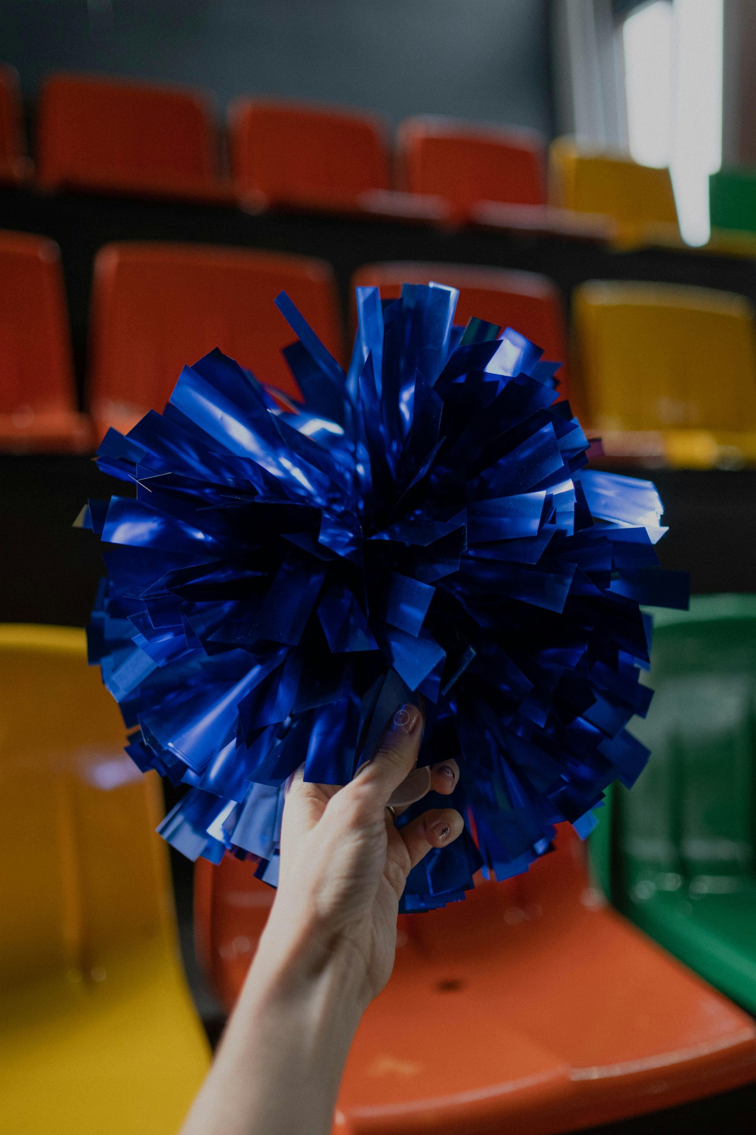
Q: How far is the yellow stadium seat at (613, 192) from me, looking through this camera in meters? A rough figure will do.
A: 3.9
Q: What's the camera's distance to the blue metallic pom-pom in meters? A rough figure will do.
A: 0.7
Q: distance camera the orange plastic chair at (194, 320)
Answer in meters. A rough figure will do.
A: 2.2
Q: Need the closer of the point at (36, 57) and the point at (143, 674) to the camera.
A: point at (143, 674)
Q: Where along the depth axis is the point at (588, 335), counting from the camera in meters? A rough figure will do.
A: 2.7
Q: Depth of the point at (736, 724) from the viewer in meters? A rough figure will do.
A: 1.5
